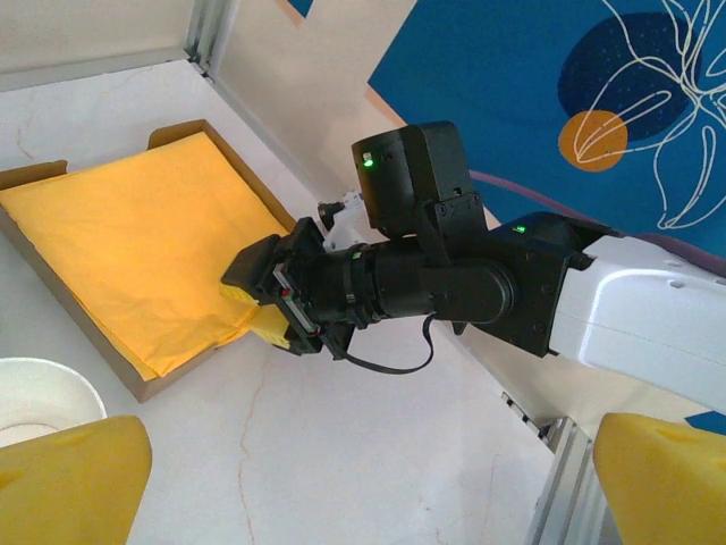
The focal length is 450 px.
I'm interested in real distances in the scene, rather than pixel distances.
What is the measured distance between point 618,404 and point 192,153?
581 mm

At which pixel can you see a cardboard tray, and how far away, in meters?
[108, 358], 0.356 meters

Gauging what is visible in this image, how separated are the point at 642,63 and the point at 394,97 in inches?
9.94

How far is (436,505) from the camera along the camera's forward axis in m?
0.444

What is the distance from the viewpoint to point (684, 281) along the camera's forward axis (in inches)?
7.41

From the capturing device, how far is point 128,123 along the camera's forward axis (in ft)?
1.630

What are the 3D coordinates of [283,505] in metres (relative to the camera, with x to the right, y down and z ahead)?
(-0.068, 0.198, 0.376)

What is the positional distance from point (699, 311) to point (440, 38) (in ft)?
1.284

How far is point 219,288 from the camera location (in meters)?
0.403

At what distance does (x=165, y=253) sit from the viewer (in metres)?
0.397

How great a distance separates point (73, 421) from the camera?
0.274 metres

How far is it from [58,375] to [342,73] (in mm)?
456

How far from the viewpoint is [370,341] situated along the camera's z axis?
50.8 centimetres

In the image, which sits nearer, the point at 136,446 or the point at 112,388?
the point at 136,446

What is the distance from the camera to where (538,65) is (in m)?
0.428

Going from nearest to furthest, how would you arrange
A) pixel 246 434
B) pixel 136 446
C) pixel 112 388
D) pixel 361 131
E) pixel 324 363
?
1. pixel 136 446
2. pixel 112 388
3. pixel 246 434
4. pixel 324 363
5. pixel 361 131

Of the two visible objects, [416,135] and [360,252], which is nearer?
[416,135]

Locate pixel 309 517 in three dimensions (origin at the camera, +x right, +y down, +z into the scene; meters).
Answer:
(-0.047, 0.211, 0.382)
